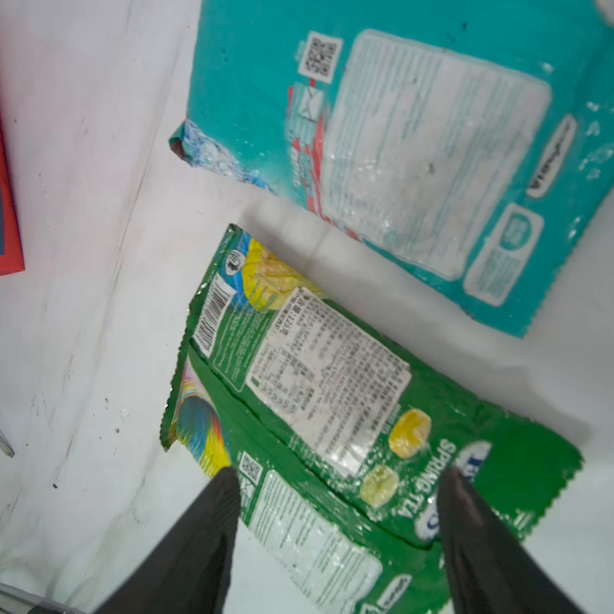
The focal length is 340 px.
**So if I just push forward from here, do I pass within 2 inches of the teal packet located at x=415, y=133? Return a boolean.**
False

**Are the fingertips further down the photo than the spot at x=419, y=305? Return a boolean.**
True.

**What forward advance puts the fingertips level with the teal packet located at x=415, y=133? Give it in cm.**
4.9 centimeters.

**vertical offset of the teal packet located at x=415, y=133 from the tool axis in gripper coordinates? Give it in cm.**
Up: 8.1 centimeters.

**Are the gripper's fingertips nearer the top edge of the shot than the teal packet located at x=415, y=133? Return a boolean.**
False.

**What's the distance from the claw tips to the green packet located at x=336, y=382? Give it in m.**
0.041 meters.

